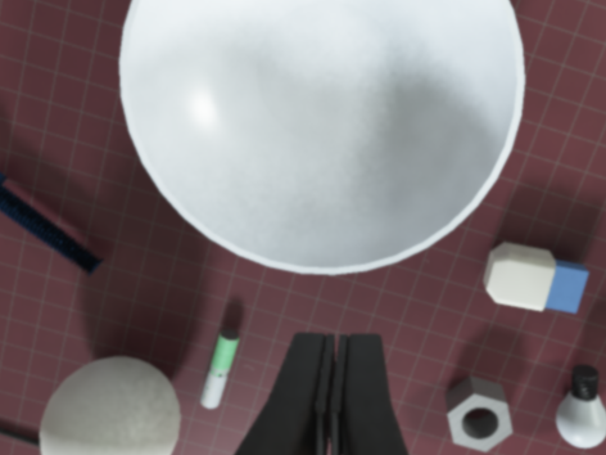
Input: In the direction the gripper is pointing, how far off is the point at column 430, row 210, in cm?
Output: Measured along the approach axis, the fingertips are short of the point at column 430, row 210 by 16.5 cm.
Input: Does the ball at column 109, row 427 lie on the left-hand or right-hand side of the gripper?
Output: In the photo, the ball at column 109, row 427 is found to the left of the gripper.
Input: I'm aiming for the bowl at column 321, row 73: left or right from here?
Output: In this image, the bowl at column 321, row 73 sits on the gripper's left.
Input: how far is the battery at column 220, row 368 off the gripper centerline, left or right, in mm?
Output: The TCP must translate sideways to align with the battery at column 220, row 368, by 77 mm to the left.
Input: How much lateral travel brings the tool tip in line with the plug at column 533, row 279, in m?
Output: Centering the tool tip on the plug at column 533, row 279 calls for a sideways translation of 0.085 m to the right.
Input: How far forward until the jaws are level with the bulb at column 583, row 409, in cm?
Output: Only counting the approach direction, the bulb at column 583, row 409 is forward of the fingertip plane by 17.5 cm.
